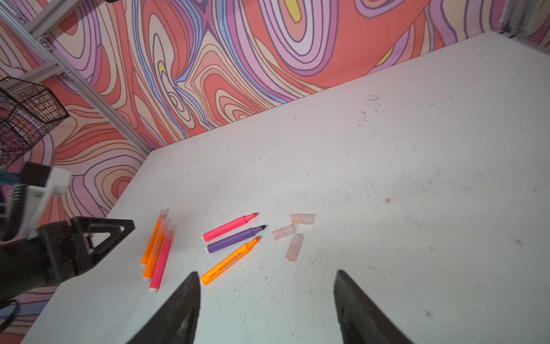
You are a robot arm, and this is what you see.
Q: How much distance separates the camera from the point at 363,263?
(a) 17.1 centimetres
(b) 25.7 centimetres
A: b
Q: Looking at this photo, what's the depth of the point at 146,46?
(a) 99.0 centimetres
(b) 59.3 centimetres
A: b
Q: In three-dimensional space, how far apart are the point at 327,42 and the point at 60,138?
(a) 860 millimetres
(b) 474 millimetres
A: a
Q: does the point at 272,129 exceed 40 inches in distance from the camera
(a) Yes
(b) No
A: b
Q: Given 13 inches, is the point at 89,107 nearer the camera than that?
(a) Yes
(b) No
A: b
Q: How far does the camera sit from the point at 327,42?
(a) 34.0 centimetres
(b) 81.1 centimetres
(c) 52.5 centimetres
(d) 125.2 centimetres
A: c
